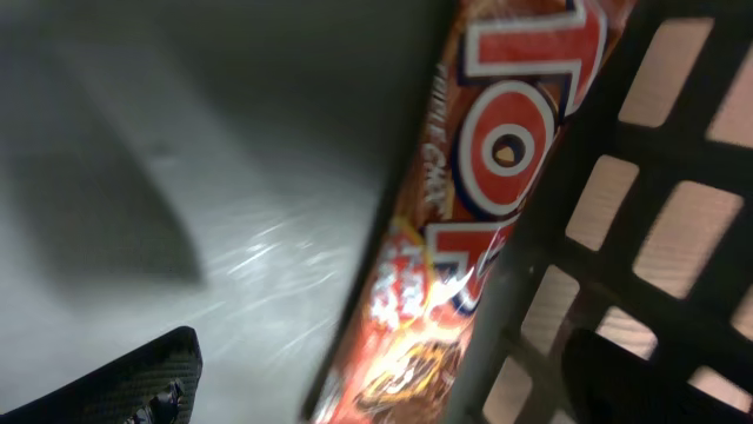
distance, fingertips to the glossy red snack pack at 526,48 ... 80 mm
